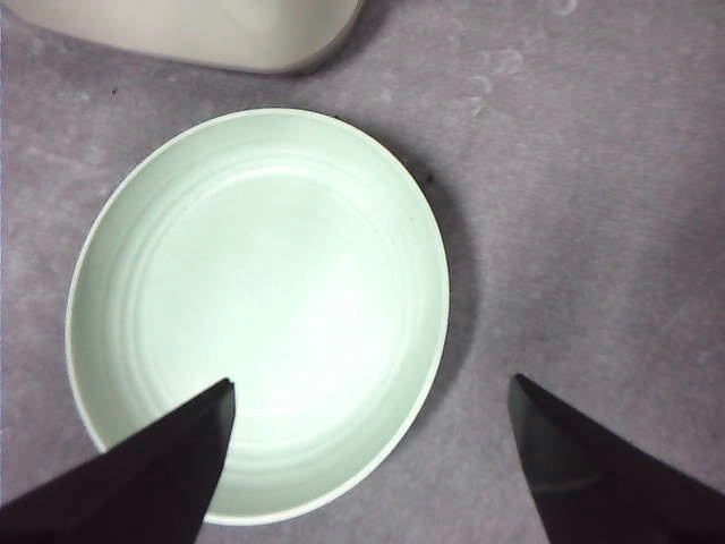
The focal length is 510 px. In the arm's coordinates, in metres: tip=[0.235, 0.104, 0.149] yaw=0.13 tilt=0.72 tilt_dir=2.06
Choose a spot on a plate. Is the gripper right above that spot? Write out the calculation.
Plate: pixel (262, 307)
Where the gripper would land: (449, 411)
Gap right in the picture ≈ -0.096 m
Gap up in the picture ≈ 0.052 m
Picture right, in the arm's axes = (cos(yaw), sin(yaw)) = (cos(0.13), sin(0.13)) = (0.992, 0.130)
Picture up, in the arm's axes = (-sin(yaw), cos(yaw)) = (-0.130, 0.992)
Move = gap right · picture right + gap up · picture up = -0.096 · (0.992, 0.130) + 0.052 · (-0.130, 0.992) = (-0.102, 0.039) m
New position = tip + move = (0.235, 0.104) + (-0.102, 0.039) = (0.133, 0.143) m
Distance to move = √((-0.102)² + 0.039²) = 0.109 m
Lined up (within 0.02 m)? 0.109 ≥ 0.02, so no
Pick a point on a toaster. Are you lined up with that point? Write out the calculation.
Toaster: pixel (216, 27)
Where the gripper would land: (449, 411)
Gap right in the picture ≈ -0.097 m
Gap up in the picture ≈ 0.177 m
Picture right, in the arm's axes = (cos(yaw), sin(yaw)) = (cos(0.13), sin(0.13)) = (0.992, 0.130)
Picture up, in the arm's axes = (-sin(yaw), cos(yaw)) = (-0.130, 0.992)
Move = gap right · picture right + gap up · picture up = -0.097 · (0.992, 0.130) + 0.177 · (-0.130, 0.992) = (-0.119, 0.163) m
New position = tip + move = (0.235, 0.104) + (-0.119, 0.163) = (0.116, 0.267) m
Distance to move = √((-0.119)² + 0.163²) = 0.202 m
Lined up (within 0.02 m)? 0.202 ≥ 0.02, so no
